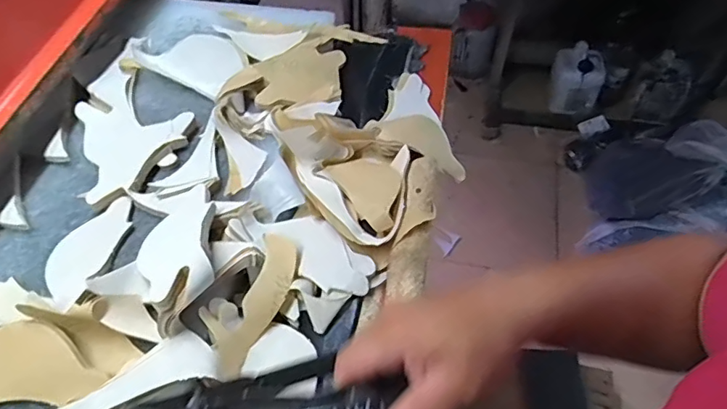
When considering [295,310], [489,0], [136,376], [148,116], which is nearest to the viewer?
[136,376]

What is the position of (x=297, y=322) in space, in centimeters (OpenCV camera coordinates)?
(-7.0, 12.6, 56.0)

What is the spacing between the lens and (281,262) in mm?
571

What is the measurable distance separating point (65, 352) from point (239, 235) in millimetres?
199

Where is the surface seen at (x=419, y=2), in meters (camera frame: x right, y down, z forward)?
(0.238, -0.857, 2.218)

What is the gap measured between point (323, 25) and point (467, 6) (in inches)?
56.64

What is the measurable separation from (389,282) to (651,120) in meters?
1.842

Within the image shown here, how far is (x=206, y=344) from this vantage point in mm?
515

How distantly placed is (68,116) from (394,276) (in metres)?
0.500

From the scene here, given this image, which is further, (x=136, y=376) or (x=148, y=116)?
(x=148, y=116)

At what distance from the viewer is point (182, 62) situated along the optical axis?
0.753 meters

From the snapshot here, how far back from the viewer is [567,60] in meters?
1.997

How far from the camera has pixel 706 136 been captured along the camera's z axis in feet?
4.798

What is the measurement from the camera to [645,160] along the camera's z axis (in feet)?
5.272

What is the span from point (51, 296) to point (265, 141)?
0.302 m

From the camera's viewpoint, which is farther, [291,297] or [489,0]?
[489,0]

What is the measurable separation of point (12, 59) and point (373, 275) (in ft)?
1.636

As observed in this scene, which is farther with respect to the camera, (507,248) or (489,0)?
(489,0)

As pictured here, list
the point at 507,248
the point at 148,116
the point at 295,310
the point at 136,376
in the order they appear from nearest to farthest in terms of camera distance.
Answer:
the point at 136,376 → the point at 295,310 → the point at 148,116 → the point at 507,248

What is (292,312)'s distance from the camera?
0.564 metres

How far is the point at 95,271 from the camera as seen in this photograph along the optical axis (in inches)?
22.53

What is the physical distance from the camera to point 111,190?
0.615 meters

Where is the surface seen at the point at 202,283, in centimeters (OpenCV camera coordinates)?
(-15.6, 7.6, 50.8)
